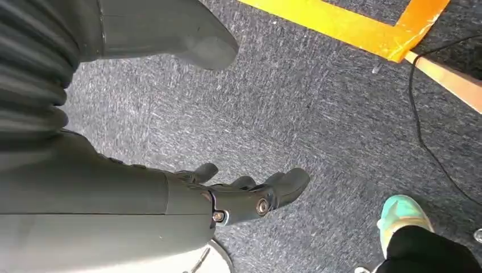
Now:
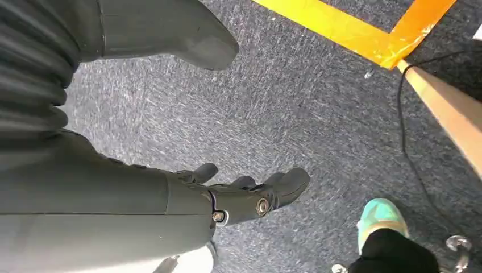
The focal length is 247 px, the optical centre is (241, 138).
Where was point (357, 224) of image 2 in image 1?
[377, 223]
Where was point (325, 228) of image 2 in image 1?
[344, 230]
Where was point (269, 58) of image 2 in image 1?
[273, 62]
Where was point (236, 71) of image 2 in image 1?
[240, 77]
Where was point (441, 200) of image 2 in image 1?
[464, 192]
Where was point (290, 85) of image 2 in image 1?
[297, 86]
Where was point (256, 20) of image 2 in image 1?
[257, 25]
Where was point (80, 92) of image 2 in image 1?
[86, 112]
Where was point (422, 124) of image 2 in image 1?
[436, 115]
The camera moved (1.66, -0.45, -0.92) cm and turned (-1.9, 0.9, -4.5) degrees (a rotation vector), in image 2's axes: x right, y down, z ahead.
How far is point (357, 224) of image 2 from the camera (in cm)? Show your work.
Same point in image 1: (377, 223)
Lens distortion: small
With the camera's turn undone = (377, 223) rotated by (1.9, -0.9, 4.5) degrees = (364, 223)
Disparity in x = 364 - 357 = 7 px, too small to triangulate
Depth by eye ≈ 77.1 cm
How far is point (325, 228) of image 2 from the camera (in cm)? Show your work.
Same point in image 1: (344, 230)
Lens distortion: small
With the camera's turn undone = (344, 230) rotated by (1.9, -0.9, 4.5) degrees = (331, 228)
Disparity in x = 331 - 325 = 6 px, too small to triangulate
Depth by eye ≈ 83.4 cm
